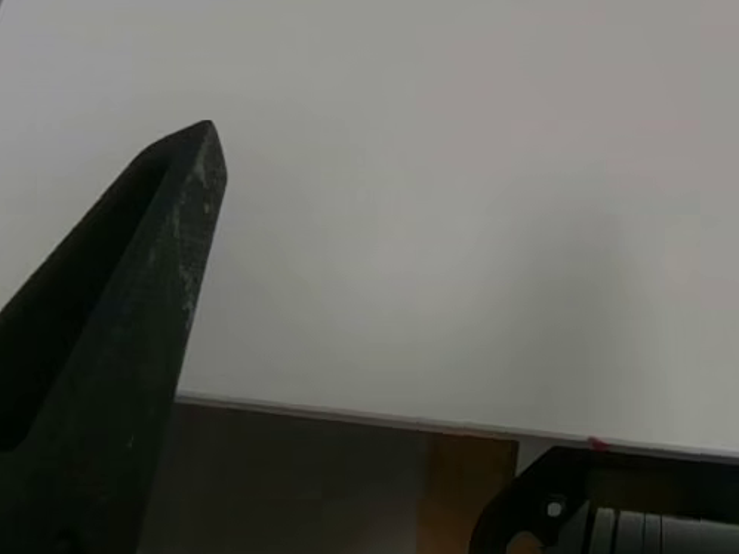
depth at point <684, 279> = 228 mm
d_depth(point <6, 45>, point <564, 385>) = 79 mm
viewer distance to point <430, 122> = 260 mm
